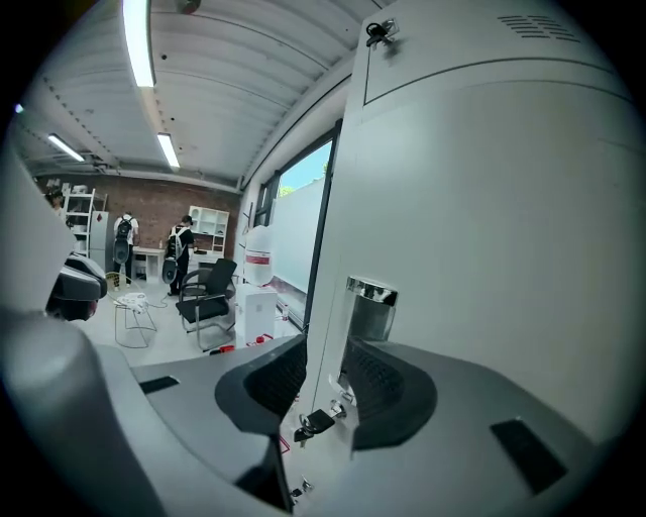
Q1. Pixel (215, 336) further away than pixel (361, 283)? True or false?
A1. True.

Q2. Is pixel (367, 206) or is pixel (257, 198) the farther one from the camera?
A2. Pixel (257, 198) is further.

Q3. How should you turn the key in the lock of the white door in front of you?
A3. Grip firmly, turn gently, don't bend it

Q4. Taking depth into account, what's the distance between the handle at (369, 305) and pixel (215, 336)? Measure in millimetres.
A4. About 2312 mm.

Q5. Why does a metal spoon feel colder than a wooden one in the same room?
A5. Metal conducts heat away from your hand faster than wood does.

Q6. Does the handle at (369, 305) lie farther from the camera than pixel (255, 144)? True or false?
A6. False.

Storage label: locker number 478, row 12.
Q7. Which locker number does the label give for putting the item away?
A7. The label says locker number 478.

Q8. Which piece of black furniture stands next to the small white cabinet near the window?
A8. Chair

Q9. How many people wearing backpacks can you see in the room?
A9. Two

